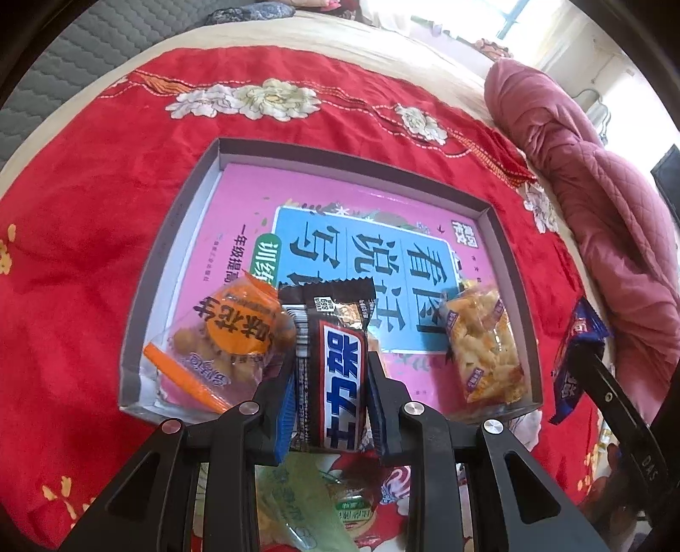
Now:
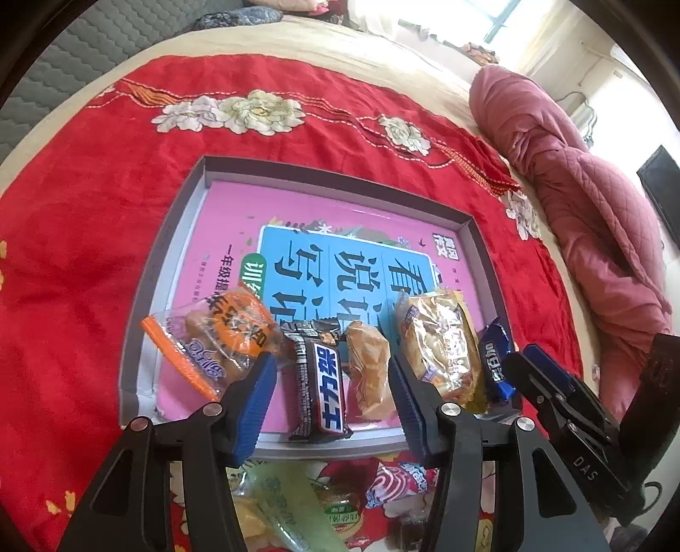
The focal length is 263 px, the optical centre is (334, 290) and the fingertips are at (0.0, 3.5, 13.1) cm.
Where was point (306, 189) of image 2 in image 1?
[322, 172]
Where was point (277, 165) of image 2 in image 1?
[293, 148]
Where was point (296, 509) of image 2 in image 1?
[304, 504]
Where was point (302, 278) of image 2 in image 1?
[318, 259]
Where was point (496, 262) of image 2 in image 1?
[515, 252]
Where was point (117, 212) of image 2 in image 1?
[131, 194]
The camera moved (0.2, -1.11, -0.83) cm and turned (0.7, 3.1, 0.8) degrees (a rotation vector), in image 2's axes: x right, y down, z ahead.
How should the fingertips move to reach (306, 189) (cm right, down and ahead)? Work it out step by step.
Same point in image 1: (322, 172)
Lens distortion: too large to triangulate
Estimated depth ≈ 23.7 cm
Right of the camera ≈ -2.7 cm
Down from the camera ≈ -9.7 cm
Offset = (right, down, depth) - fingertips = (-2.7, -9.7, 23.7) - (0.0, 3.5, 13.1) = (-2.7, -13.2, 10.6) cm
Between the fingers? no
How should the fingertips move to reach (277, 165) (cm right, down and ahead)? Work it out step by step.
Same point in image 1: (293, 148)
Lens distortion: too large to triangulate
Estimated depth ≈ 21.5 cm
Right of the camera ≈ -5.2 cm
Down from the camera ≈ -11.3 cm
Offset = (right, down, depth) - fingertips = (-5.2, -11.3, 21.5) - (0.0, 3.5, 13.1) = (-5.2, -14.8, 8.4) cm
Between the fingers? no
